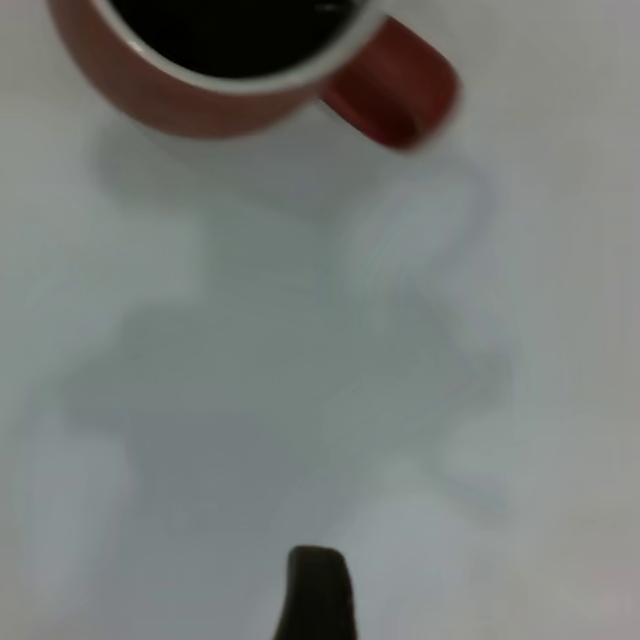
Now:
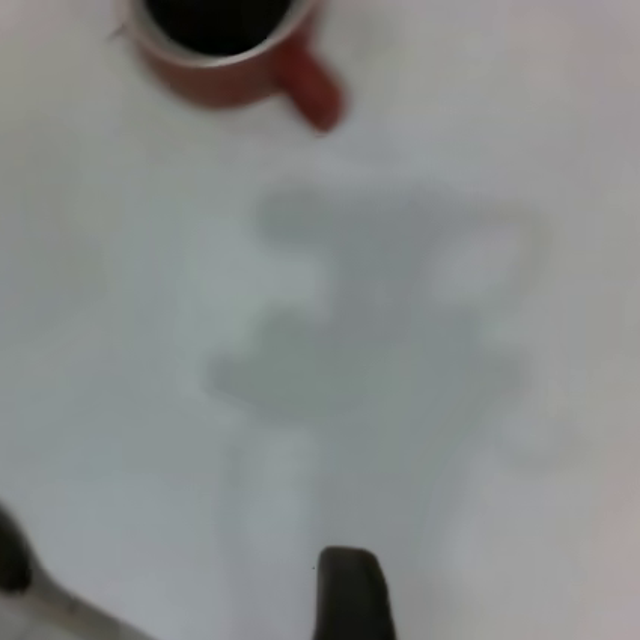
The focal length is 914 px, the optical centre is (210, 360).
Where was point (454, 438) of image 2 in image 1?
[49, 395]
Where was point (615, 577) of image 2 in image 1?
[243, 622]
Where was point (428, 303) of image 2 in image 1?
[41, 177]
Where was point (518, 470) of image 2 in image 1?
[137, 455]
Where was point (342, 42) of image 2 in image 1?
out of view
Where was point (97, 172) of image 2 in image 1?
out of view
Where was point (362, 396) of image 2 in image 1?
out of view
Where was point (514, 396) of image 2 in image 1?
[148, 346]
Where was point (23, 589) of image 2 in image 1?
out of view
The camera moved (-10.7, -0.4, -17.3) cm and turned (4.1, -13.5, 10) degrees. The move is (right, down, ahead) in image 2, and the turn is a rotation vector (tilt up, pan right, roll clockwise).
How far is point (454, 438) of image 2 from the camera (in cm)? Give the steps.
Match in image 1: (49, 395)
Lens distortion: small
Corrected for the turn = (49, 395) rotated by (-4.1, 13.5, -10) degrees = (279, 468)
Disparity in x = 279 - 454 = -175 px
Pixels from centre = 279 - 210 = 69 px
Depth = (focal length × move right - pixels from centre × move ahead) / disparity = (914 × (-10.7) - 69 × (-17.3)) / (-175) = (-9779.8 - (-1193.7)) / (-175) = -8586.1 / (-175) = 49.1 cm
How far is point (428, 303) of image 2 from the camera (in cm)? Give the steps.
Match in image 1: (41, 177)
Lens distortion: small
Corrected for the turn = (41, 177) rotated by (-4.1, 13.5, -10) degrees = (235, 259)
Disparity in x = 235 - 428 = -193 px
Pixels from centre = 235 - 210 = 25 px
Depth = (focal length × move right - pixels from centre × move ahead) / disparity = (914 × (-10.7) - 25 × (-17.3)) / (-193) = (-9779.8 - (-432.5)) / (-193) = -9347.3 / (-193) = 48.4 cm
